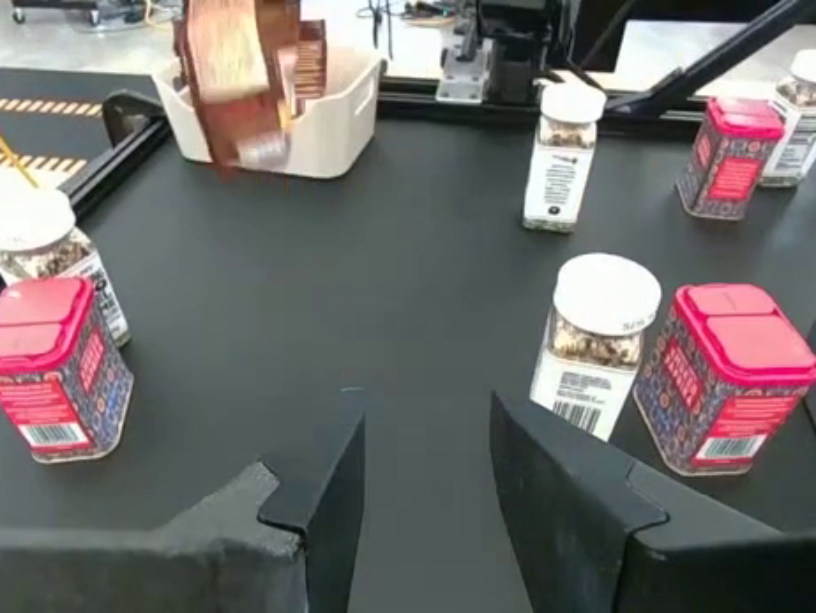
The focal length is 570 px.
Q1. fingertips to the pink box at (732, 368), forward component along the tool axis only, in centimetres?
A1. Close to 13.8 centimetres.

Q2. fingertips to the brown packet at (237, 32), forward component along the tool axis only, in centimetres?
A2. Close to 22.5 centimetres.

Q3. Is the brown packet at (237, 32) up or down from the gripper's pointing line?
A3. It's up.

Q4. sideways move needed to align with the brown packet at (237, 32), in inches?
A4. Should be 3.2 inches left.

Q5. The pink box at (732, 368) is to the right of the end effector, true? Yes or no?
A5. Yes

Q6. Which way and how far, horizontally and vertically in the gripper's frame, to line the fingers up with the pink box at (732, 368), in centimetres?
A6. Shift 15.1 centimetres right and 5.1 centimetres down.

